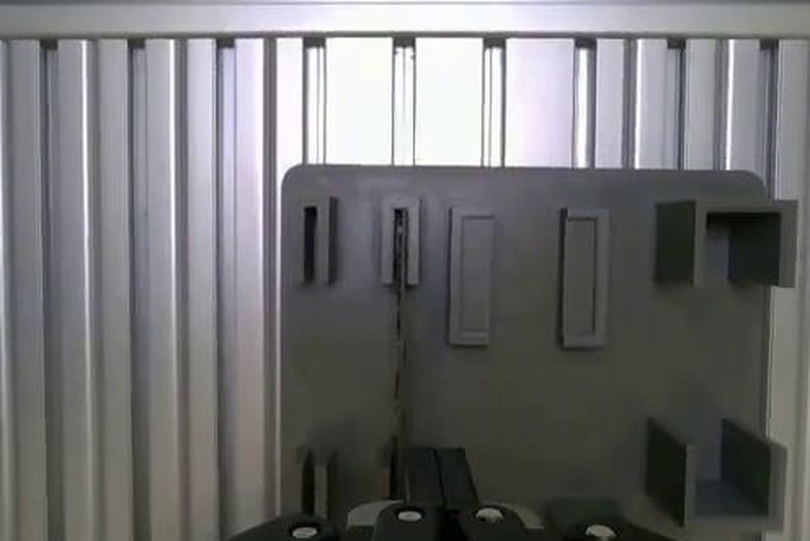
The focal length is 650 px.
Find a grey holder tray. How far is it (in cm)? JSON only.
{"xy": [588, 306], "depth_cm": 26.9}
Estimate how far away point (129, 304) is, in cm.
28.9
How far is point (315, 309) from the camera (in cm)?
27.9
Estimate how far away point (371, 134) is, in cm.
28.5
